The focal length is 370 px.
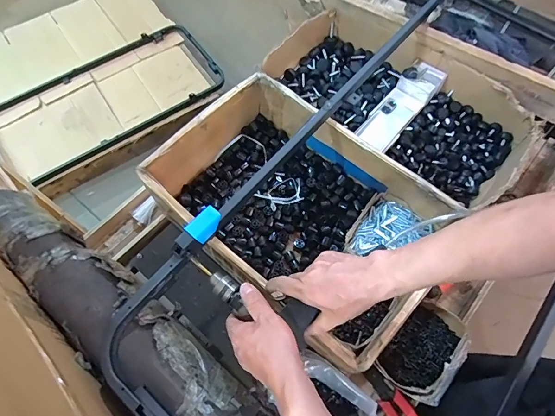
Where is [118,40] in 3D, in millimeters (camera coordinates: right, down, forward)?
(-806, -847, 1863)

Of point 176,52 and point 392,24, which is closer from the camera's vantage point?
point 392,24

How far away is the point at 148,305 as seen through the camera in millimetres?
575

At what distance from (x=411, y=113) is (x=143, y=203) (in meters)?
0.667

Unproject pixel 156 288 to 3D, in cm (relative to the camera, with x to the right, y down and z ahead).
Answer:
(-18.2, 12.1, 55.3)

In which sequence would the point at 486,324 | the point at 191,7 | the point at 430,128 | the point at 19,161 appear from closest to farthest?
the point at 430,128 < the point at 486,324 < the point at 19,161 < the point at 191,7

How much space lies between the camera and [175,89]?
1.757m

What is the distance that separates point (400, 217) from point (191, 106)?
1.249m

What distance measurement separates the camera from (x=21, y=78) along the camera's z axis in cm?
173.3

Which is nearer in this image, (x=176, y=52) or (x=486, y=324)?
(x=486, y=324)

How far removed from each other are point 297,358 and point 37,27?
2223 mm

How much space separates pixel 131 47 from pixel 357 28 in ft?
4.391

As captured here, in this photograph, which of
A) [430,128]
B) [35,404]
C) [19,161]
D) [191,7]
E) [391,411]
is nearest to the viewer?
[35,404]

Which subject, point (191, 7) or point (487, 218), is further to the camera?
point (191, 7)

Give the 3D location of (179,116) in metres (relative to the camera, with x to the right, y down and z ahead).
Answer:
(-0.453, -0.424, 1.702)

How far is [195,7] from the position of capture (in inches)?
70.47

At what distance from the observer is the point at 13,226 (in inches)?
24.30

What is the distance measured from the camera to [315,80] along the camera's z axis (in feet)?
3.187

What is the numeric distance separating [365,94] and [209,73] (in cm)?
108.5

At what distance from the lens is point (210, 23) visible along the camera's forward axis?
69.76 inches

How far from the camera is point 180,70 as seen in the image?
1.810 meters

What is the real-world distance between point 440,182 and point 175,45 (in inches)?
62.15

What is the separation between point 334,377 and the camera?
1.847 feet
